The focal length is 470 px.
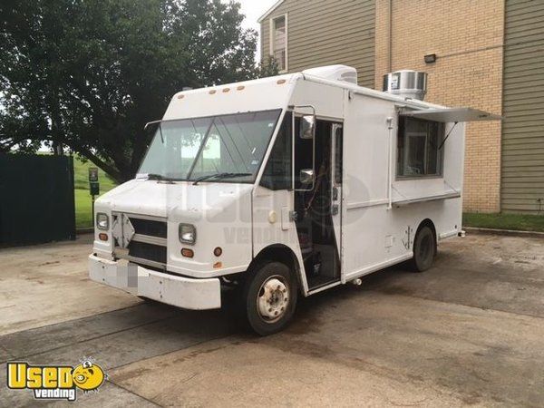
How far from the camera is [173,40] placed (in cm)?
1233

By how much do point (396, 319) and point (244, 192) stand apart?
243 centimetres

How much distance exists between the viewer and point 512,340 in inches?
192

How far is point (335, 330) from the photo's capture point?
521 cm

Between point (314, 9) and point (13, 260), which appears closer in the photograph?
point (13, 260)

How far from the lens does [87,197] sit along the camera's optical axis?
27.5 m

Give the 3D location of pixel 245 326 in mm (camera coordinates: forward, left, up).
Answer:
(4930, 278, -1276)

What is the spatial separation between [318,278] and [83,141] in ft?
28.7

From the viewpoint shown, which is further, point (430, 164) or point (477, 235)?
point (477, 235)

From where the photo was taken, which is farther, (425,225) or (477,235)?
(477,235)

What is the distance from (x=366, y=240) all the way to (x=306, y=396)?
311 centimetres

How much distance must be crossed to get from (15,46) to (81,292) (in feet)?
25.0

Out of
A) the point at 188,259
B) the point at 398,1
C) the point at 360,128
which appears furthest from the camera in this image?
the point at 398,1

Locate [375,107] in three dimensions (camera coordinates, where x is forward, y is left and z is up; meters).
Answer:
(6.48, -1.42, 1.32)

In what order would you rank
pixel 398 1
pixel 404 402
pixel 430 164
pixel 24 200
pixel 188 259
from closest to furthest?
pixel 404 402 → pixel 188 259 → pixel 430 164 → pixel 24 200 → pixel 398 1

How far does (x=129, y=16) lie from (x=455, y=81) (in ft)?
29.8

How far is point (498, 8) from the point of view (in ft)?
41.8

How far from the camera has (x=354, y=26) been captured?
52.1ft

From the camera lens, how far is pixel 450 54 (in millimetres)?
13672

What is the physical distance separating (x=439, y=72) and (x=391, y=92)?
6.87 metres

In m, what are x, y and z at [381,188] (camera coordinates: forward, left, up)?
(6.68, -1.54, 0.22)

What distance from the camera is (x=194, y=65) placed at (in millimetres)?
13625

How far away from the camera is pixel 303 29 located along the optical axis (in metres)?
17.2
